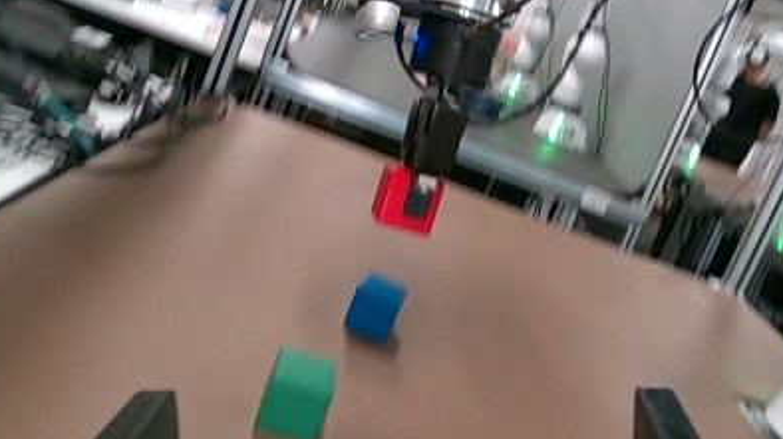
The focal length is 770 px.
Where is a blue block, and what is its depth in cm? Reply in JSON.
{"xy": [378, 298], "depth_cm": 84.2}
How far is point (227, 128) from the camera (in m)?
1.42
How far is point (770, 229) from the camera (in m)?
1.77
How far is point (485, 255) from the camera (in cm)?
128.9
